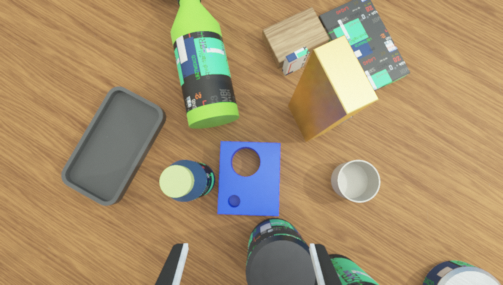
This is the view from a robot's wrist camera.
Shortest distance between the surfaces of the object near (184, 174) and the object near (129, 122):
5.4 cm
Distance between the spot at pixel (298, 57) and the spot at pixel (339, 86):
15.7 cm
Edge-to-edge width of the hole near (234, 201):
1.6 cm
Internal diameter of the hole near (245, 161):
3.7 cm
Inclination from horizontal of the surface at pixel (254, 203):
0 degrees
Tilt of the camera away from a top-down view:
6 degrees
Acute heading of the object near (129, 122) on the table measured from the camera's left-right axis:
62 degrees
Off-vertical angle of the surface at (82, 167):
90 degrees
